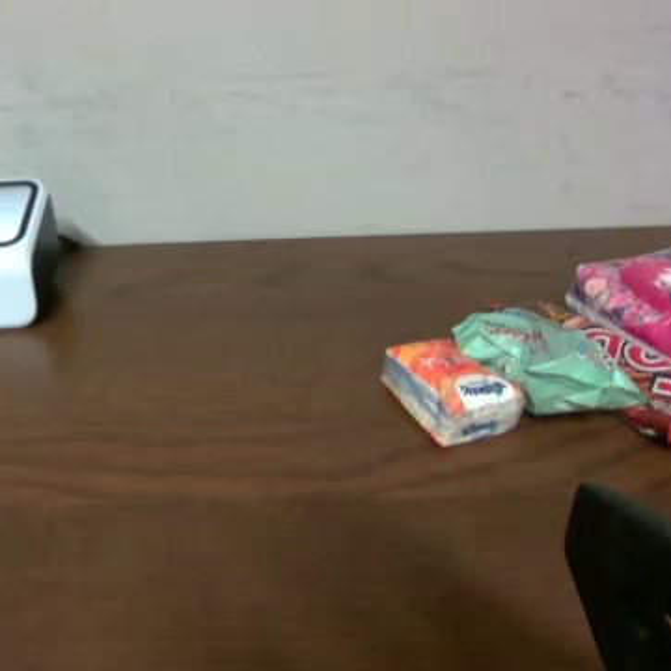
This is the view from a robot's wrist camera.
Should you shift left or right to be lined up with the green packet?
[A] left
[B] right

B

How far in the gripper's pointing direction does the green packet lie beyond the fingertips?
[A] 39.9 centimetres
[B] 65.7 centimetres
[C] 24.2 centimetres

C

